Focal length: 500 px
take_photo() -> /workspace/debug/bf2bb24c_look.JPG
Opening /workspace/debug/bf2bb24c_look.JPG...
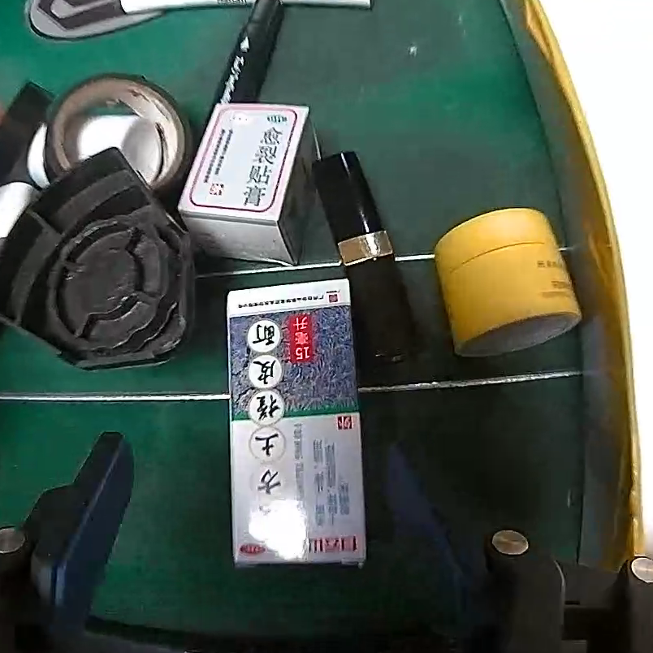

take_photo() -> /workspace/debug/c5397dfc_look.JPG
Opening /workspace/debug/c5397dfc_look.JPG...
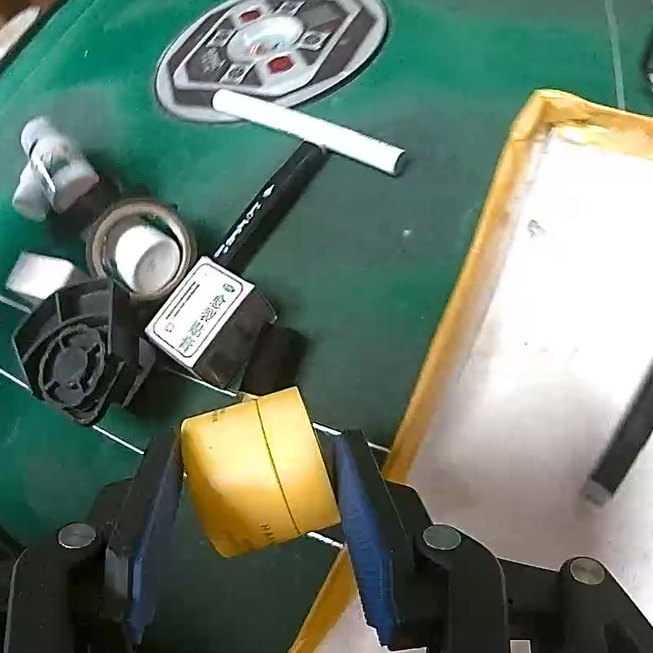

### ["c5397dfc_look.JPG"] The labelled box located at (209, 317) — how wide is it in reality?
4.6 centimeters

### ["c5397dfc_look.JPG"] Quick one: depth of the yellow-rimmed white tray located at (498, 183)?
18.1 centimeters

